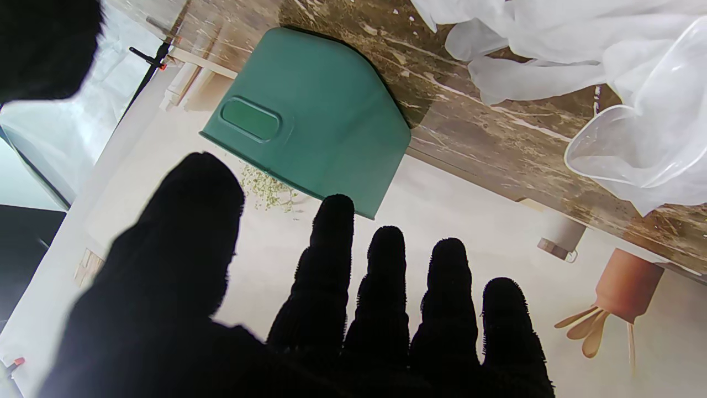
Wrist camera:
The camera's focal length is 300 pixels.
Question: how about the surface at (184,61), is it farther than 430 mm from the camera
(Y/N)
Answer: Y.

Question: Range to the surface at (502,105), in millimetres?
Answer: 255 mm.

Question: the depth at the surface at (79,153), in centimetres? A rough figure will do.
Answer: 168 cm.

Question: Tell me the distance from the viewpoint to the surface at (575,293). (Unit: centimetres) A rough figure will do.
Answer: 50 cm.

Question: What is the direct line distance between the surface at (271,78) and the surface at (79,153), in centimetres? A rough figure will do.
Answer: 203 cm.

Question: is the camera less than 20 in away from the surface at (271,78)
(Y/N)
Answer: Y.

